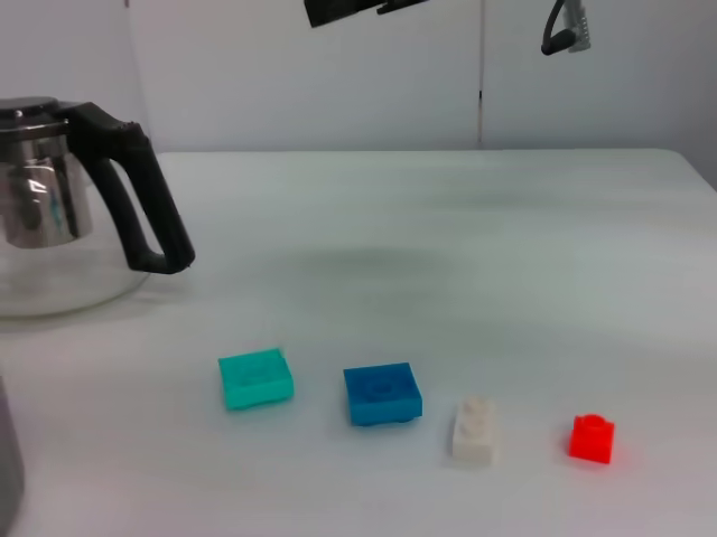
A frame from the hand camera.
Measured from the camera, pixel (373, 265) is 468 mm away.
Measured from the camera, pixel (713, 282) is 415 mm away.
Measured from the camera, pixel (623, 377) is 327 mm away.
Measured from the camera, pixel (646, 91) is 716 mm away.
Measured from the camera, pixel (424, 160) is 723 mm away.
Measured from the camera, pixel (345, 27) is 748 mm away.
